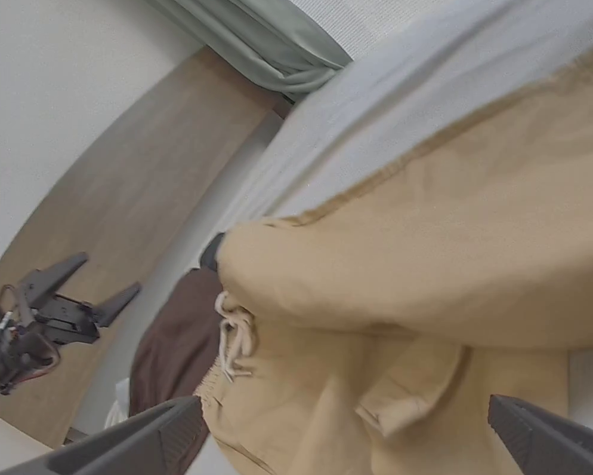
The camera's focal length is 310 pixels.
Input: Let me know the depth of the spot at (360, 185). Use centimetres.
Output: 34.9 centimetres
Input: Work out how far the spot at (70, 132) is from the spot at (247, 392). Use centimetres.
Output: 103.4 centimetres
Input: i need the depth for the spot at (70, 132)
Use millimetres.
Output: 878 millimetres
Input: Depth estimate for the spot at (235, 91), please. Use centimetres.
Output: 118.1 centimetres
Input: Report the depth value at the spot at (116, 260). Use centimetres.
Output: 84.6 centimetres
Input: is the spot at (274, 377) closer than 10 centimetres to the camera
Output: no
